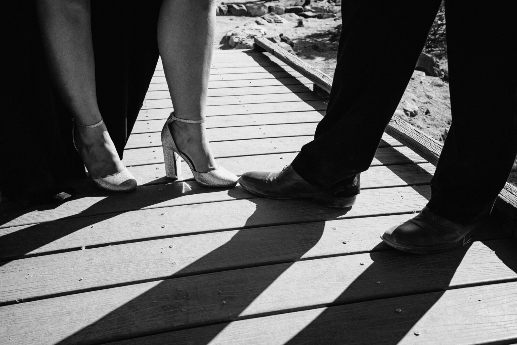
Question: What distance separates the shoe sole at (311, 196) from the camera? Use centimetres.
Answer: 160.5 centimetres

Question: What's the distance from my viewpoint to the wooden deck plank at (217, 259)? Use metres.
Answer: 1.406 metres

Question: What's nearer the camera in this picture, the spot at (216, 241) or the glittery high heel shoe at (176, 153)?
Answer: the spot at (216, 241)

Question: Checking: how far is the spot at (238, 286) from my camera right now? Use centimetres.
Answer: 133.6 centimetres

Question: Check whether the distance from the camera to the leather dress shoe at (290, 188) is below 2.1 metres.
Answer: yes

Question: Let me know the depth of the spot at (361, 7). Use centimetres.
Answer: 138.9 centimetres

